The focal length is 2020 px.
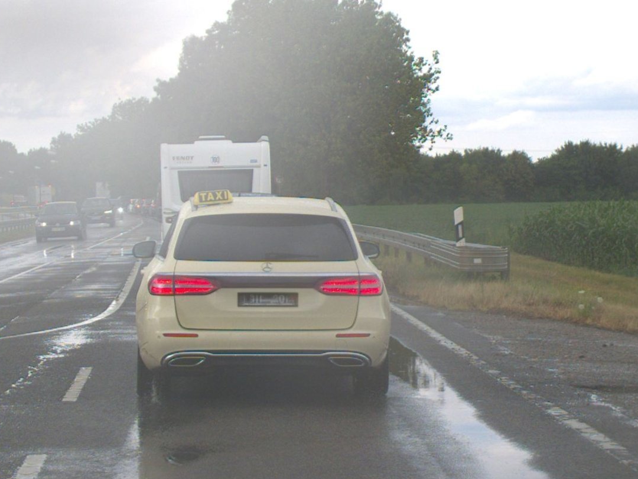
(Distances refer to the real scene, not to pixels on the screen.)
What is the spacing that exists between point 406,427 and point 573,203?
5008cm

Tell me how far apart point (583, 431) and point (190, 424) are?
267cm

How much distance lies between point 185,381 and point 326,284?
1.28 metres

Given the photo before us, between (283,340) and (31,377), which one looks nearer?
(283,340)

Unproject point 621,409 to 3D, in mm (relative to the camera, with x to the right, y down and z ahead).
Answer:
(2054, 1149, 13881)

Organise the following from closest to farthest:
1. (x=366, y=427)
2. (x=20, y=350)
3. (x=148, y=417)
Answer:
(x=366, y=427) < (x=148, y=417) < (x=20, y=350)

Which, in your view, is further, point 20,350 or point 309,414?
point 20,350

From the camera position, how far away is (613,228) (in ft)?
183

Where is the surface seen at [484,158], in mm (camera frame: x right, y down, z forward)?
(2325, -1139, 28632)

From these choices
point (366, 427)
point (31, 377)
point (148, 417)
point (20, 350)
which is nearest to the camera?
point (366, 427)

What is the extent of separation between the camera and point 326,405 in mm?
13783

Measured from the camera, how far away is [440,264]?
33206mm

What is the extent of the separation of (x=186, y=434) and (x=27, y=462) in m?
2.46

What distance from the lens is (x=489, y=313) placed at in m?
24.7

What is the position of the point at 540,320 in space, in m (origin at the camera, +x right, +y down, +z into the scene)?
(2.57, 0.93, 23.73)

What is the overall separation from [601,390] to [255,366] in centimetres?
309

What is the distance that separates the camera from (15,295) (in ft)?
96.7

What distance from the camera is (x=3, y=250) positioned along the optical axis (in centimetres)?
7812

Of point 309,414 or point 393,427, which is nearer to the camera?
point 393,427

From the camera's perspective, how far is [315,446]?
466 inches

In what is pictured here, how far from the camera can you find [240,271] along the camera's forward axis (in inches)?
542

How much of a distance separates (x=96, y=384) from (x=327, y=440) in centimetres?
416

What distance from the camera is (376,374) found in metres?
14.0
